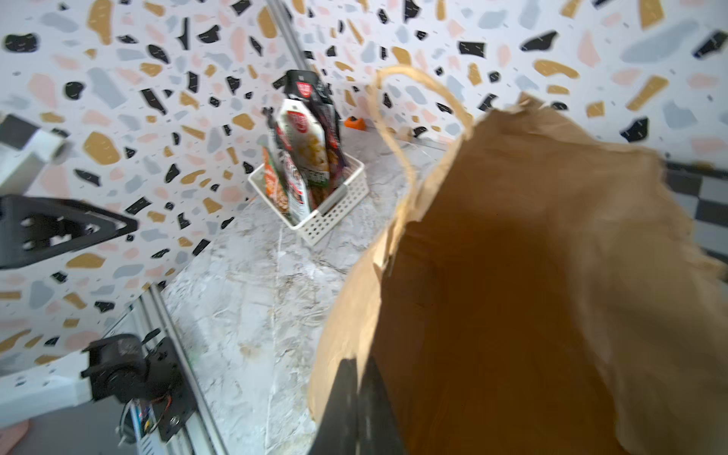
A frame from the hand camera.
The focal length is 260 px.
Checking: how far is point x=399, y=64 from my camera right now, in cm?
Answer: The depth is 58.2 cm.
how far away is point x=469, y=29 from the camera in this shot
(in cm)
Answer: The camera is 44.8 cm from point x=469, y=29.
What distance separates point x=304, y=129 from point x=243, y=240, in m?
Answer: ~0.337 m
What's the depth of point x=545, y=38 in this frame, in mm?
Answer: Its depth is about 390 mm.
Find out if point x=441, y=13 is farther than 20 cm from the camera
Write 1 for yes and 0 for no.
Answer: 1
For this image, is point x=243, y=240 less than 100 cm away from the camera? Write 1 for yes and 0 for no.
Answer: 1
